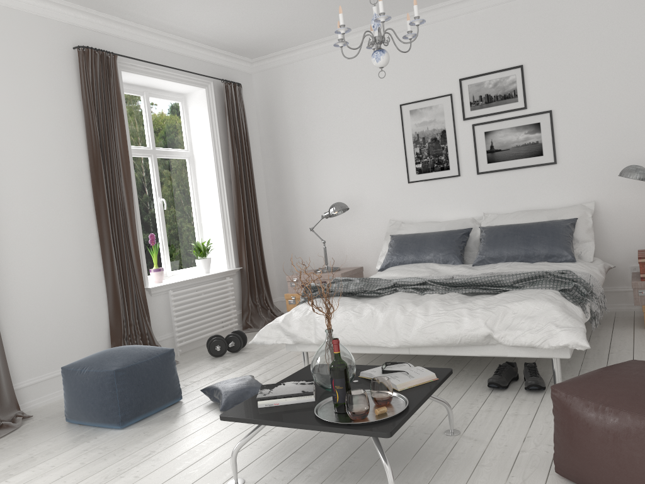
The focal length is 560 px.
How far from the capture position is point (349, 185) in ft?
20.1

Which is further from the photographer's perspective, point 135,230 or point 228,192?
point 228,192

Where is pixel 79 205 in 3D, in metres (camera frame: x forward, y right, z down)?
(4.44, -1.93, -0.29)

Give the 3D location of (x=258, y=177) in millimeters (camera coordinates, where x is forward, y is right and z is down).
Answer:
(6566, -751, -759)

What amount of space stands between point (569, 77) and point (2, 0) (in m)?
4.59

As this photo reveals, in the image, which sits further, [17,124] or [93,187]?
[93,187]

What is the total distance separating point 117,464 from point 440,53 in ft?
15.0

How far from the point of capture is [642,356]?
3595 mm

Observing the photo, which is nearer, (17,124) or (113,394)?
(113,394)

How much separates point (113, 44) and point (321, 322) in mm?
3101

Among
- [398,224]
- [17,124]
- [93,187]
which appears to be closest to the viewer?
[17,124]

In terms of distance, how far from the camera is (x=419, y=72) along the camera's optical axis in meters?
5.61

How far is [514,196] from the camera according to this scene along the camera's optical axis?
528 centimetres

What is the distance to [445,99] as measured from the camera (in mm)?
5508

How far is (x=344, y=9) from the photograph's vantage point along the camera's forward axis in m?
5.22

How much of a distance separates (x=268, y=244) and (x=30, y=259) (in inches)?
117

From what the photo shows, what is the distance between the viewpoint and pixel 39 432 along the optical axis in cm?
345

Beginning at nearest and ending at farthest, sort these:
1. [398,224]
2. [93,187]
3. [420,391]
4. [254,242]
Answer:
[420,391] < [93,187] < [398,224] < [254,242]

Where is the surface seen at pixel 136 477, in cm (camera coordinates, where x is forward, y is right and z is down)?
(265, -88, 112)

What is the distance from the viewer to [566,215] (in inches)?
190

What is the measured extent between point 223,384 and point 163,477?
1.03 meters

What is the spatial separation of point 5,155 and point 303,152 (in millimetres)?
3179

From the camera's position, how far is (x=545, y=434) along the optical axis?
261cm
